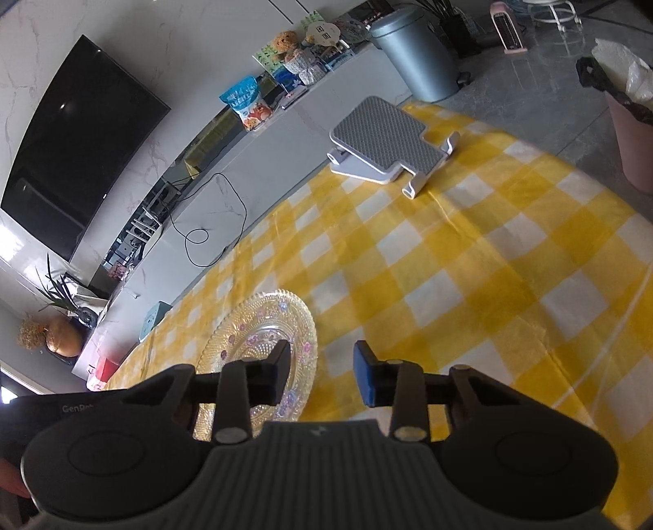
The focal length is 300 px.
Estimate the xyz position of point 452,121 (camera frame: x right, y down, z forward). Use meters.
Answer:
(0.122, -0.143, 0.240)

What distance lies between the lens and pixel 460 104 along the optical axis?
0.922m

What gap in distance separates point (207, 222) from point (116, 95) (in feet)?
2.640

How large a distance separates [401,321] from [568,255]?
10.4cm

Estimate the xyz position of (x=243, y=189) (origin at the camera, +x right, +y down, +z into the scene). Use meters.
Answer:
(-0.352, -0.382, 1.311)

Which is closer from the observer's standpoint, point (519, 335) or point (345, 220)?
point (519, 335)

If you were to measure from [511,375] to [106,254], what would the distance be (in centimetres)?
205.9

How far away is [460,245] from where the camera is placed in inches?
6.74

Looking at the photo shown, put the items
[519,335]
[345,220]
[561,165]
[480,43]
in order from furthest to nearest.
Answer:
[480,43] → [345,220] → [561,165] → [519,335]

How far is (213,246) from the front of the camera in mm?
1447

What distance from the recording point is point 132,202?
1.431 metres

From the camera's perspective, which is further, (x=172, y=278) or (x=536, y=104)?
(x=172, y=278)

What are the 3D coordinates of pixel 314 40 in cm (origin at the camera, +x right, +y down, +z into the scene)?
(-2.9, -104.9, 107.2)

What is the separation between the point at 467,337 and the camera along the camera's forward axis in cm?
14.0

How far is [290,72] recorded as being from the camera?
3.896 feet

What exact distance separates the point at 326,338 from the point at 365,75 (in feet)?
4.181

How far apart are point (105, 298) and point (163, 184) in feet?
3.083

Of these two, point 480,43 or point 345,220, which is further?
point 480,43

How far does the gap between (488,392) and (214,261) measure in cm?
153.8

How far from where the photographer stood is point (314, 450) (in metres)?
0.051

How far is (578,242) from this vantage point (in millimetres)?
118

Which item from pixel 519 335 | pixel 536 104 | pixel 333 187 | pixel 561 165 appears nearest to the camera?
pixel 519 335

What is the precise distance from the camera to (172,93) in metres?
1.144
